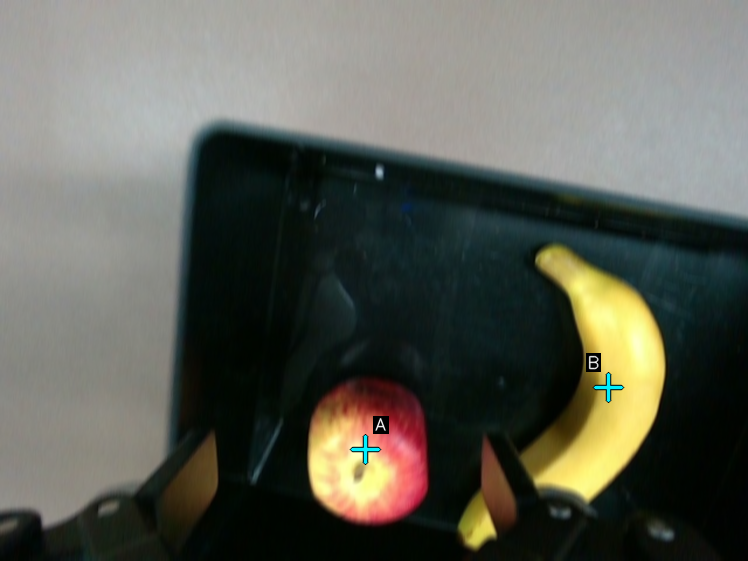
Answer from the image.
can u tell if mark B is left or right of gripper Right!
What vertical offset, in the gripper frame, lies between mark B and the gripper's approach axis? Estimate: 0.3 cm up.
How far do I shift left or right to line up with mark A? For mark A: 0.4 cm right.
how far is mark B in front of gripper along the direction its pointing Mark B: 7.0 cm.
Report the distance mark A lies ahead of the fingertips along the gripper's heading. I'd say 6.1 cm.
